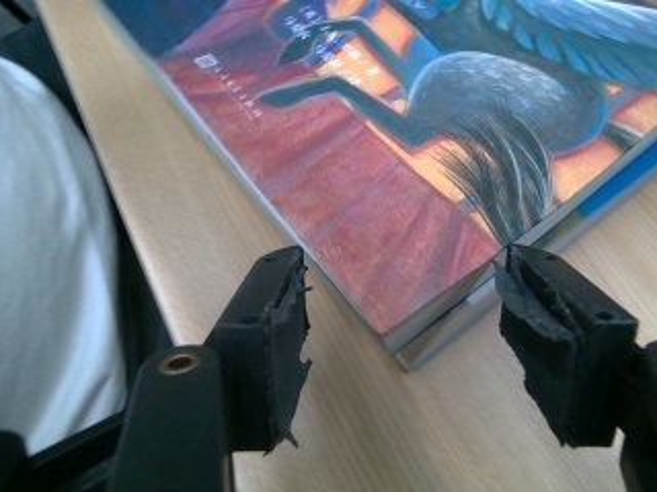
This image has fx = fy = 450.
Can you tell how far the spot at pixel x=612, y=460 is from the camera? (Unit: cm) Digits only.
12.4
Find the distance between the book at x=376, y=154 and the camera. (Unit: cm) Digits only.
11.9
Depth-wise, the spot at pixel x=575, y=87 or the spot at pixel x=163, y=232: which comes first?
spot at pixel x=575, y=87
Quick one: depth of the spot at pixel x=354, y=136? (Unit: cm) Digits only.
12.2
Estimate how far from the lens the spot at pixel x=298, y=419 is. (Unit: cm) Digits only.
13.5
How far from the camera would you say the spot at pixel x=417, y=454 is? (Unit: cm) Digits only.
12.9
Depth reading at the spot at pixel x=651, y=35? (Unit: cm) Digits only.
13.0
